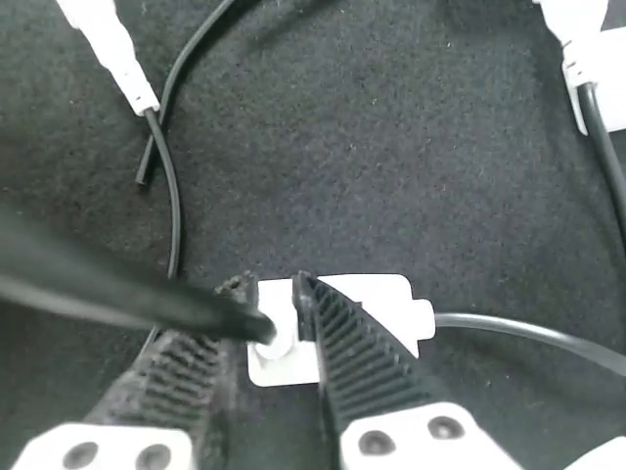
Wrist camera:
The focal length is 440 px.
What depth would a depth sensor at the camera report for the black lead seen at 528,331?
15.4 centimeters.
Depth reading at the surface at 140,43?
13.9 centimeters.
What's the camera depth reading for the white connector seen at 108,45?
12.5 centimeters.
closer one? the surface at 591,408 / the surface at 38,399
The surface at 38,399.
Camera-to-surface at 107,365 range?
13.9 centimeters.
Camera-to-surface at 574,185 range?
15.5 centimeters.
